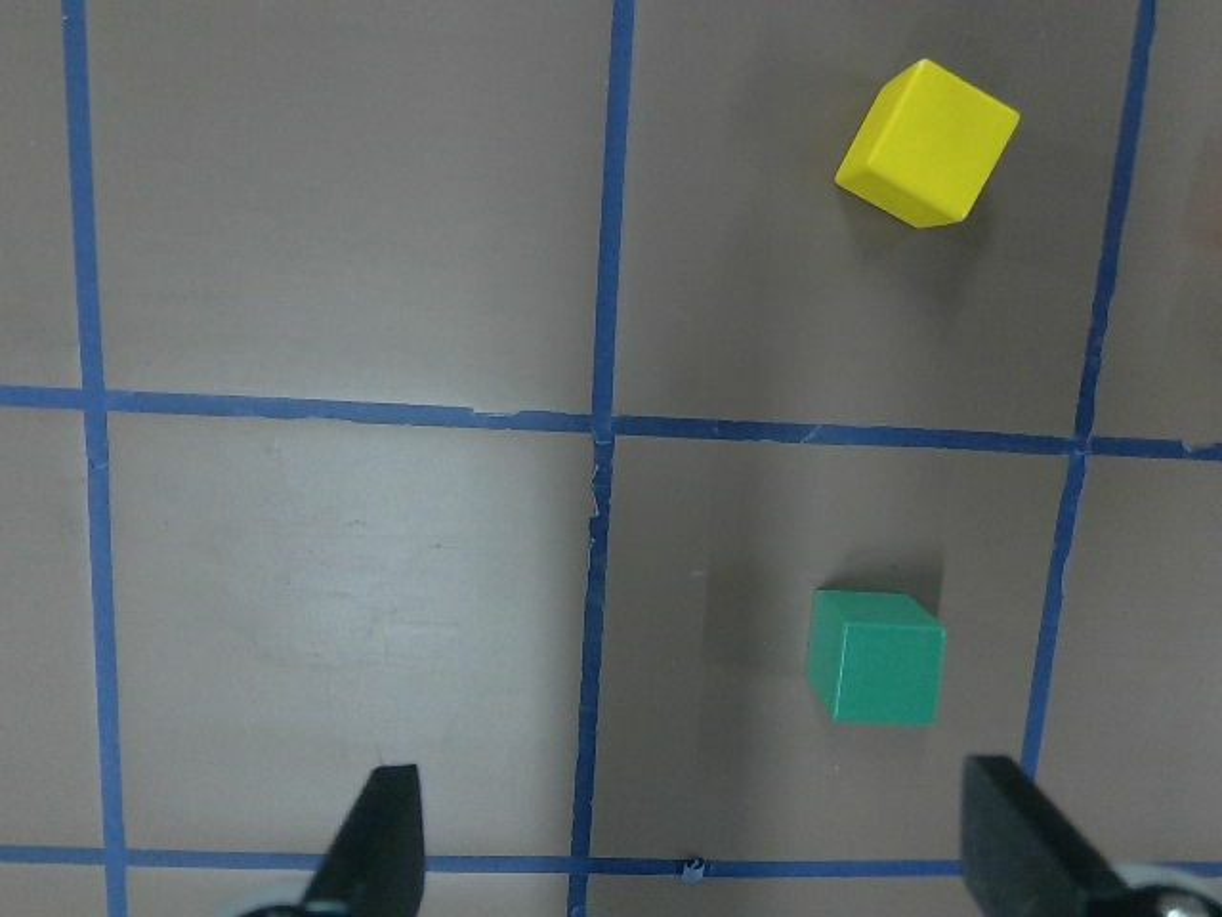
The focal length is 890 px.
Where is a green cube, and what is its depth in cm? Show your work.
Location: (875, 644)
Opposite edges: (810, 654), (942, 661)
Size in the image = sqrt((942 - 810)^2 + (661 - 654)^2) = 132 px
Physical size ≈ 6.3 cm
Distance = focal length * physical size / size in the image = 890 * 6.3 / 132 = 42.5 cm
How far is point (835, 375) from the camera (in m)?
0.434
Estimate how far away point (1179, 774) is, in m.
0.487
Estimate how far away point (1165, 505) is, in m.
0.457
